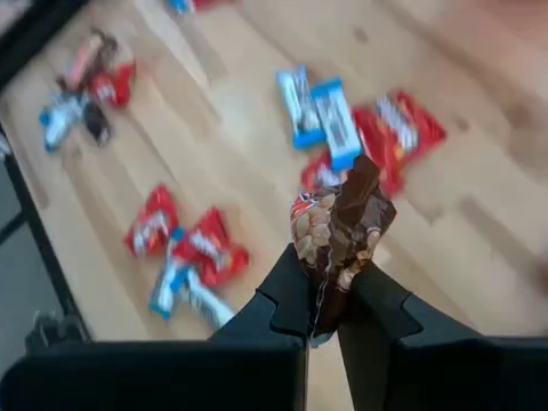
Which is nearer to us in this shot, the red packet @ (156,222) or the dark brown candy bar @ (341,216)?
the dark brown candy bar

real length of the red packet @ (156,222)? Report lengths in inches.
approx. 3.0 inches

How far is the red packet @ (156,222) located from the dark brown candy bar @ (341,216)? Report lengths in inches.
approx. 14.2 inches

